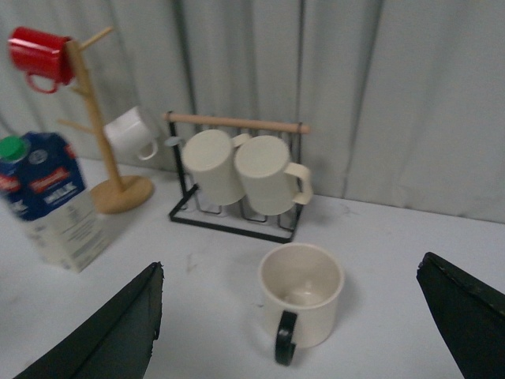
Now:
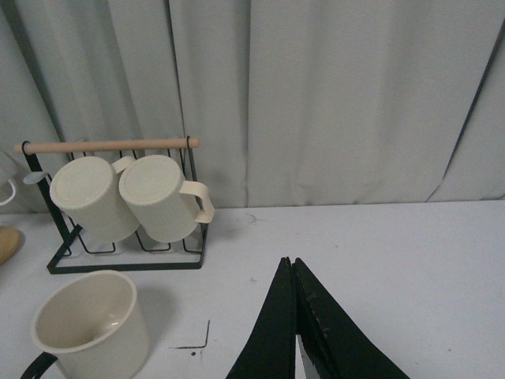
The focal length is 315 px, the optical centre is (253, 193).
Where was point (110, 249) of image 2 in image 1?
[217, 211]
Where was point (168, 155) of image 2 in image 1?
[279, 137]
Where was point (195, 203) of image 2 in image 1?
[296, 184]
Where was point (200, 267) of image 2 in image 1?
[289, 243]
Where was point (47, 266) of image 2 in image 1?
[169, 214]
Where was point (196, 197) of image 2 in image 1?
[298, 179]
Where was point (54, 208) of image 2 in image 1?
[180, 169]
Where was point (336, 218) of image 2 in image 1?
[436, 227]
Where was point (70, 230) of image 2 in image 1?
[188, 189]
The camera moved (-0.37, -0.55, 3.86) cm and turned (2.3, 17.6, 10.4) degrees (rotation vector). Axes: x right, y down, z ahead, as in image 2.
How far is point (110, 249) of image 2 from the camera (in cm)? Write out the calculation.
Match in image 1: (217, 211)
Lens distortion: small
Without the rotation = (217, 211) rotated by (-2.3, -17.6, -10.4) degrees = (118, 242)
Disparity in x = 118 - 110 = 8 px, too small to triangulate
Depth by eye ~ 49.0 cm
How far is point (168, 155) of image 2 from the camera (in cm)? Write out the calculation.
Match in image 1: (279, 137)
Lens distortion: small
Without the rotation = (279, 137) rotated by (-2.3, -17.6, -10.4) degrees = (172, 154)
Disparity in x = 172 - 168 = 4 px, too small to triangulate
Depth by eye ~ 44.6 cm
